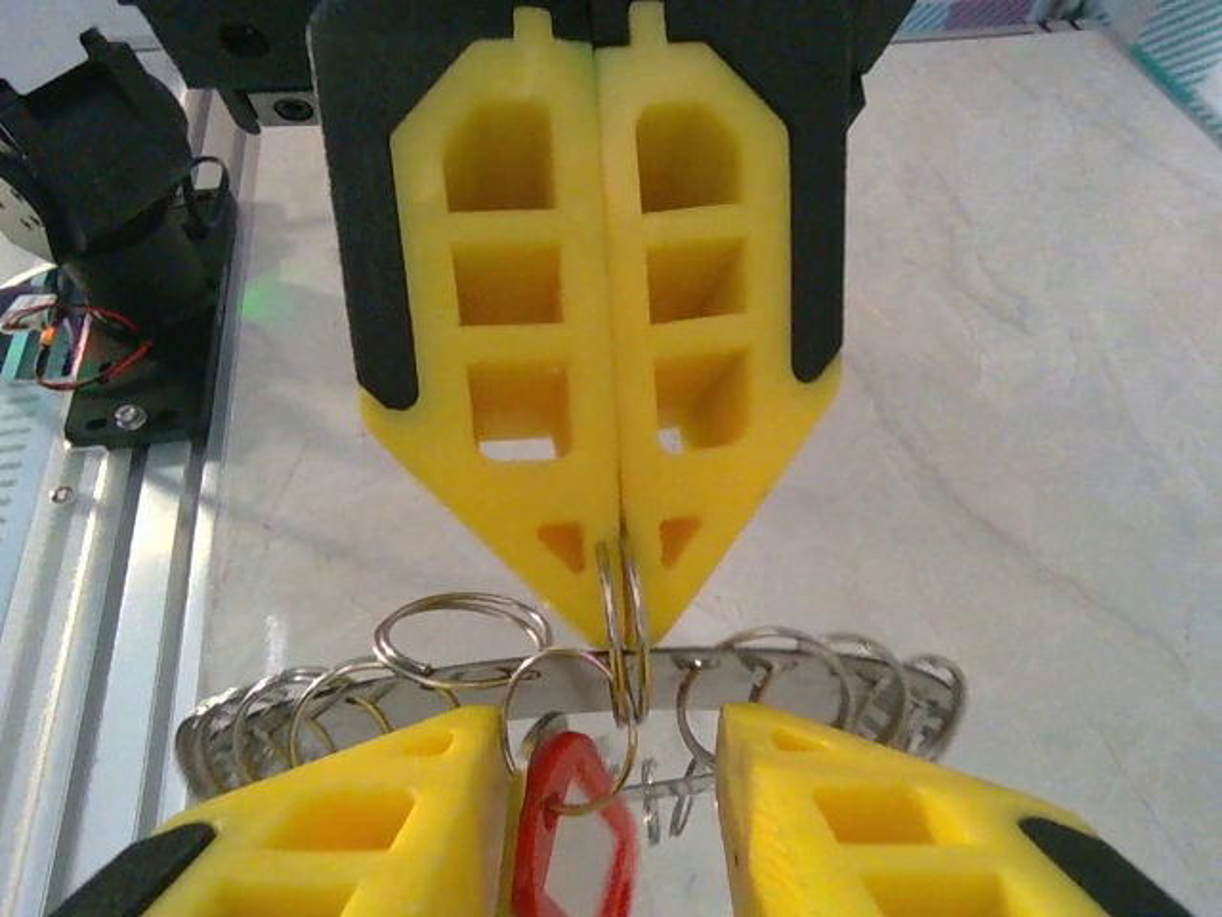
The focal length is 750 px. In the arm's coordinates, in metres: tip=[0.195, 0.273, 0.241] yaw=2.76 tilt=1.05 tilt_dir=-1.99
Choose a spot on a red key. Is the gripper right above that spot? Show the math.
Red key: at (573, 839)
Spot straight below the gripper: (572, 893)
Offset right in the image ≈ 0.000 m
Offset up in the image ≈ 0.018 m
Image right, in the arm's axes = (cos(yaw), sin(yaw)) = (cos(2.76), sin(2.76)) = (-0.928, 0.372)
Image up, in the arm's axes = (-sin(yaw), cos(yaw)) = (-0.372, -0.928)
Move = offset right × image right + offset up × image up = 0.000 × (-0.928, 0.372) + 0.018 × (-0.372, -0.928) = (-0.007, -0.017) m
New position = tip + move = (0.195, 0.273) + (-0.007, -0.017) = (0.188, 0.256) m
Distance to move = √((-0.007)² + (-0.017)²) = 0.018 m
Lined up (within 0.02 m)? 0.018 < 0.02, so yes
